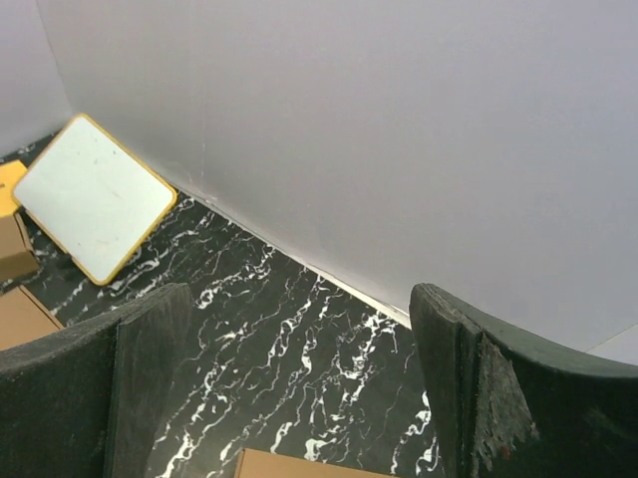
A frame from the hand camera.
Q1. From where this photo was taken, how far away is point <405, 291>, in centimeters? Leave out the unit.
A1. 77.5

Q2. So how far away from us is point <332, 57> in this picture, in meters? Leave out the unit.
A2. 0.556

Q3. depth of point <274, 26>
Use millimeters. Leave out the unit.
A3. 569

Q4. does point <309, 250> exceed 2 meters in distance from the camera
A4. No

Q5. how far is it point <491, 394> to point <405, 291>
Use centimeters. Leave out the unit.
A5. 71.0

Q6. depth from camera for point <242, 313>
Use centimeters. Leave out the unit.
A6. 72.0

